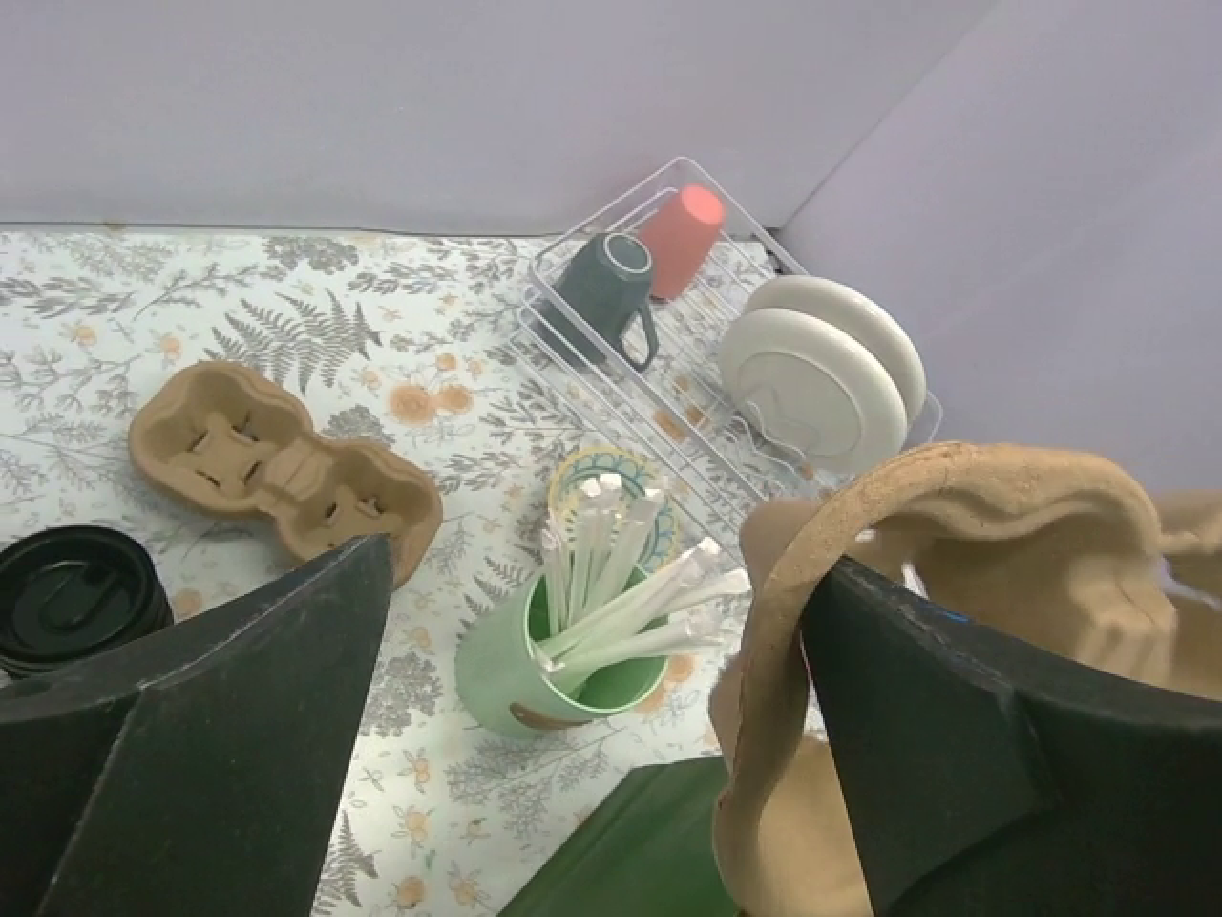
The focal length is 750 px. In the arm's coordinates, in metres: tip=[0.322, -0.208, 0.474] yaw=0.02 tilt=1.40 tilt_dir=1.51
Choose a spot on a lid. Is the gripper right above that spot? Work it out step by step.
Lid: pixel (83, 593)
Spot straight below the gripper: (300, 781)
Gap right in the picture: about -0.149 m
Gap up in the picture: about 0.089 m
Picture right, in the arm's axes = (cos(yaw), sin(yaw)) = (cos(0.02), sin(0.02)) = (1.000, 0.020)
Picture up, in the arm's axes = (-sin(yaw), cos(yaw)) = (-0.020, 1.000)
Move = gap right * picture right + gap up * picture up = -0.149 * (1.000, 0.020) + 0.089 * (-0.020, 1.000) = (-0.151, 0.086) m
New position = tip + move = (0.322, -0.208) + (-0.151, 0.086) = (0.171, -0.122) m
Distance to move = sqrt((-0.151)^2 + 0.086^2) = 0.174 m
Lined up (within 0.02 m)? 0.174 >= 0.02, so no
